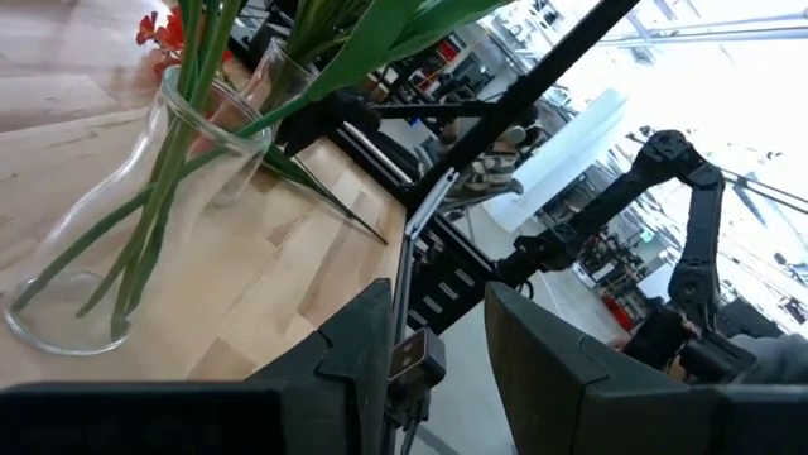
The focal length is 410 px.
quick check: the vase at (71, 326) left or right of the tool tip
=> left
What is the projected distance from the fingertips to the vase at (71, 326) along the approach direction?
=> roughly 2.8 in
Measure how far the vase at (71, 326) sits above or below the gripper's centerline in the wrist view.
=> down by 2.2 in
